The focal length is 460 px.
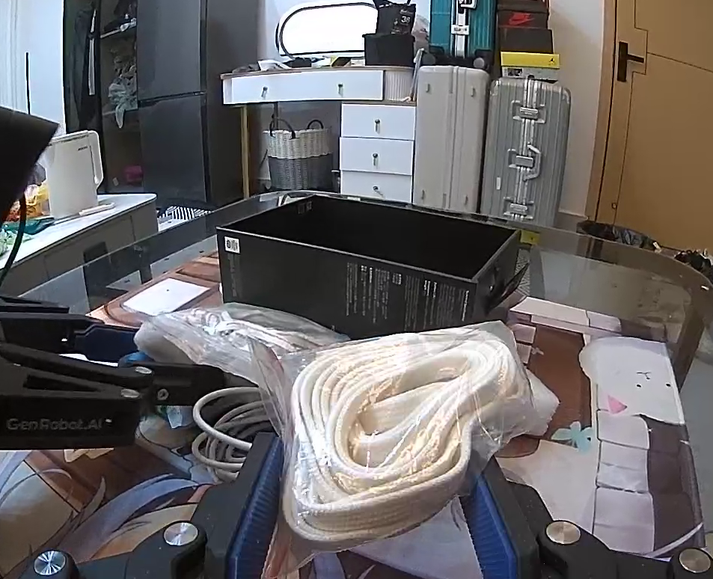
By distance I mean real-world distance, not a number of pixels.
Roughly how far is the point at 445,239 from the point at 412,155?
1.741 metres

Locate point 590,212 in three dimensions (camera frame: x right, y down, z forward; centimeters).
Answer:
(124.6, -43.5, 221.9)

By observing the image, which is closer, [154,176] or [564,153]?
[564,153]

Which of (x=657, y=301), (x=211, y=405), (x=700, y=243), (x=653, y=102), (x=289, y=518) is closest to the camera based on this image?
(x=289, y=518)

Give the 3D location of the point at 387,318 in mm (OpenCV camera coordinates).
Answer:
(17, 16, 249)

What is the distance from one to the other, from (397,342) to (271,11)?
2.766 metres

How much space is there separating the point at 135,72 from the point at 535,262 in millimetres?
2675

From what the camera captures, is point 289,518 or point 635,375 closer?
point 289,518

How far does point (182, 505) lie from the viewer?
0.575 feet

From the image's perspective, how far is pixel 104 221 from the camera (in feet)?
3.311

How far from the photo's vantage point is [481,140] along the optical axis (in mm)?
1847

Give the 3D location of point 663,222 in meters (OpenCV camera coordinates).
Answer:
(1.653, -0.405, 2.078)

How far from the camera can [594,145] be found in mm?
2076

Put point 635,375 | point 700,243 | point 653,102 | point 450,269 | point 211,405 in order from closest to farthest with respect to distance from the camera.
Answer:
point 211,405
point 635,375
point 450,269
point 653,102
point 700,243

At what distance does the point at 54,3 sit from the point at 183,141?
1.703 metres

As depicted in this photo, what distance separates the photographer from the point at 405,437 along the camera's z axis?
0.342 ft

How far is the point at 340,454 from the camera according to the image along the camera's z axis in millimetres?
103

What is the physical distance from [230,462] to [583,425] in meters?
0.188

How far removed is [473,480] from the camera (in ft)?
0.310

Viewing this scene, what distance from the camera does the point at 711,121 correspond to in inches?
69.32

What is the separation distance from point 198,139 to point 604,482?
7.946 ft

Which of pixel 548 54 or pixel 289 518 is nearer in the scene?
pixel 289 518

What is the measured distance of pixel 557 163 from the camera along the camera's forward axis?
174.0cm
